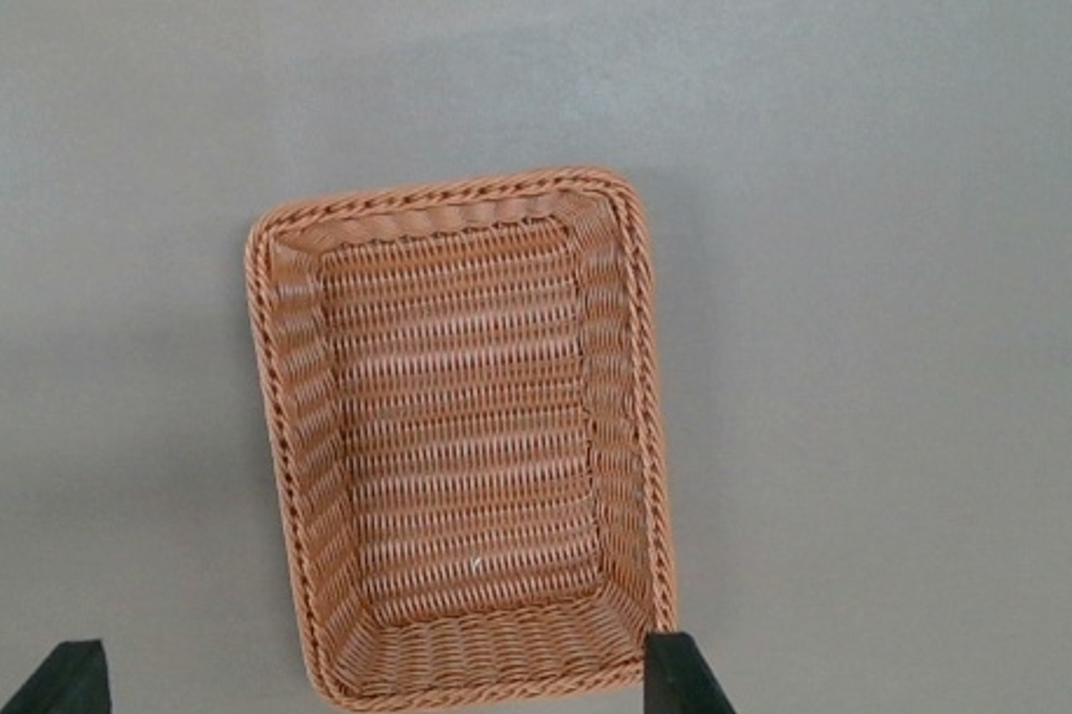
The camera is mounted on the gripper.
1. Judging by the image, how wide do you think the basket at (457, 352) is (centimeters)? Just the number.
23.1
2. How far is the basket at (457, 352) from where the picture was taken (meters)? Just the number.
0.587
